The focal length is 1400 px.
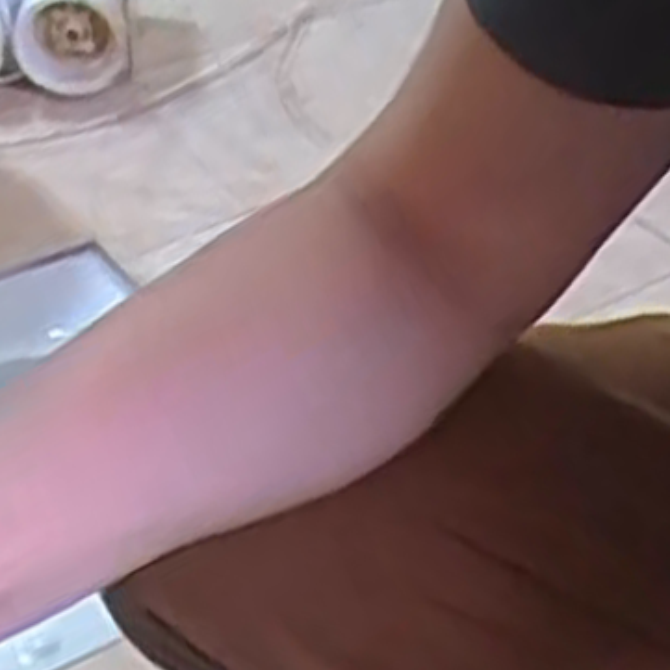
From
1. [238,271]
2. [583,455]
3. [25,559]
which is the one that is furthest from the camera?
[583,455]

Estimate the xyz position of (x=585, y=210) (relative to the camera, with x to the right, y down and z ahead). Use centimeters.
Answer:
(7.4, -3.7, 40.8)

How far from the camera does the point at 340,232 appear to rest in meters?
0.419

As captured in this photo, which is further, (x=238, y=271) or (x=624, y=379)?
(x=624, y=379)

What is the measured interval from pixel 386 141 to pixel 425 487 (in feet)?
0.356

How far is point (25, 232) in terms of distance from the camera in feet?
4.691

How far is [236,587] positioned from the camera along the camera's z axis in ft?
1.407

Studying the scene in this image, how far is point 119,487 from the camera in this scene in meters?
0.363

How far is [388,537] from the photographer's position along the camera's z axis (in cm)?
43.6

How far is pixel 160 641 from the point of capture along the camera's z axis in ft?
1.517

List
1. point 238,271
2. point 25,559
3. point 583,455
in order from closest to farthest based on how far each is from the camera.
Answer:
point 25,559, point 238,271, point 583,455

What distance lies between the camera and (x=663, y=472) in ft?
1.535

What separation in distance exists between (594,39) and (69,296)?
970mm

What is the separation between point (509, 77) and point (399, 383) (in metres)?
0.095

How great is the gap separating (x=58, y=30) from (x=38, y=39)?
0.083ft

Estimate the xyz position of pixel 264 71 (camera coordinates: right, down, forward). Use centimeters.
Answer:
(-7.8, -29.1, 153.7)

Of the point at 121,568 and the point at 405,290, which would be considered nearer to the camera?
the point at 121,568

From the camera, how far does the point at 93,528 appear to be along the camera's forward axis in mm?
357

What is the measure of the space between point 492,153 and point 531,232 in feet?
0.086

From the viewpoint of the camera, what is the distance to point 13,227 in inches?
55.81

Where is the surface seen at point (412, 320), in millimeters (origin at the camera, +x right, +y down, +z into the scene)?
(23, -4, 414)

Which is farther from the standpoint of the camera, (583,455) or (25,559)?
(583,455)

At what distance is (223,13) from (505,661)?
123.4 centimetres
